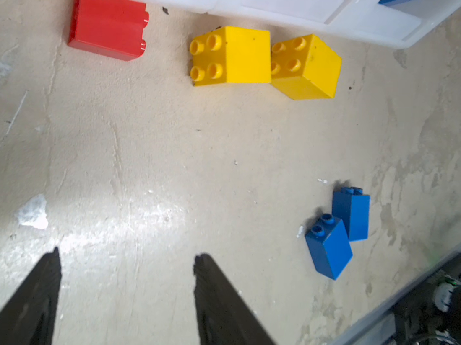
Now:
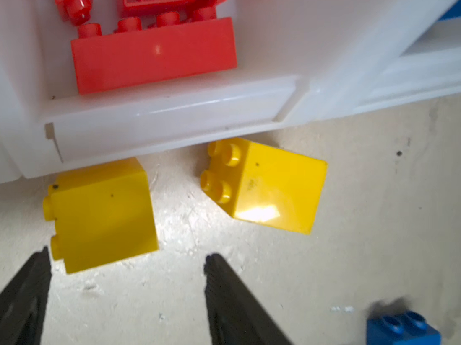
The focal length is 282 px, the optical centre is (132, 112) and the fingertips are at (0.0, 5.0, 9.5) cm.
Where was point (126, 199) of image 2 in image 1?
[260, 43]
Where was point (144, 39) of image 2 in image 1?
out of view
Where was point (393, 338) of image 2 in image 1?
[350, 194]
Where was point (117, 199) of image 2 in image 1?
[256, 42]
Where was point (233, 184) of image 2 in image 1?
[301, 58]
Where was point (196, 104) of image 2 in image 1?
out of view
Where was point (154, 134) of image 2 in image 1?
[279, 8]
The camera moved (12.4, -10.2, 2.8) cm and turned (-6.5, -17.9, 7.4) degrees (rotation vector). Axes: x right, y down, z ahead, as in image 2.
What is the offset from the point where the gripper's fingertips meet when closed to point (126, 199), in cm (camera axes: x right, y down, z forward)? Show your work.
Same point in image 1: (260, 43)
Lens distortion: small
Corrected for the turn = (260, 43) rotated by (6.5, 17.9, -7.4) degrees = (382, -40)
Parallax in x = 382 − 126 = 256 px
Pixels from centre = 382 − 132 = 250 px
Depth = (focal length × move right − pixels from centre × move ahead) ÷ parallax = (282 × 12.4 − 250 × 2.8) ÷ 256 = (3496.8 − 700) ÷ 256 = 2796.8 ÷ 256 = 10.9 cm
Right of the camera ≈ -0.2 cm
Down from the camera ≈ 3.1 cm
From the fingertips = (right, down, depth) − fingertips = (-0.2, 3.1, 10.9) − (0.0, 5.0, 9.5) = (-0.2, -1.9, 1.4) cm
Would the fingertips close on that exact spot? no
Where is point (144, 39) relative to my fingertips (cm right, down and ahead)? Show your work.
Same point in image 1: out of view, so can't triangulate
Estimated depth ≈ 10.2 cm
Right of the camera ≈ 0.5 cm
Down from the camera ≈ -2.5 cm
From the fingertips = (right, down, depth) − fingertips = (0.5, -2.5, 10.2) − (0.0, 5.0, 9.5) = (0.5, -7.5, 0.7) cm
Would the fingertips close on that exact spot? no
